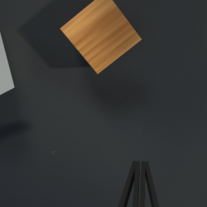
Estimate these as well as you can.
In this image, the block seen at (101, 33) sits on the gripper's left.
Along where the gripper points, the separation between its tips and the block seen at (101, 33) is 4.5 cm.
